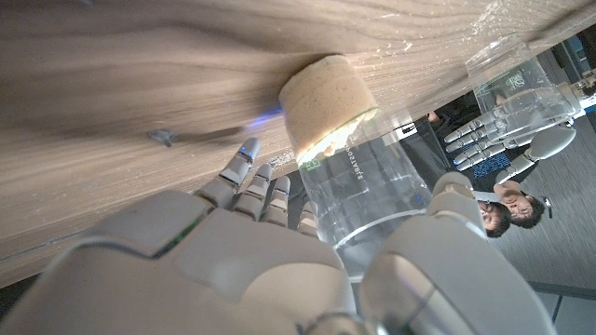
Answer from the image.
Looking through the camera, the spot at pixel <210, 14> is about 7.7 centimeters away.
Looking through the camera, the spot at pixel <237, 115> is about 15.9 centimeters away.
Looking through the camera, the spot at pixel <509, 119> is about 30.2 centimeters away.
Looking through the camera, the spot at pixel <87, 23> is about 6.3 centimeters away.
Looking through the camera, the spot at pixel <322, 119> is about 12.2 centimeters away.
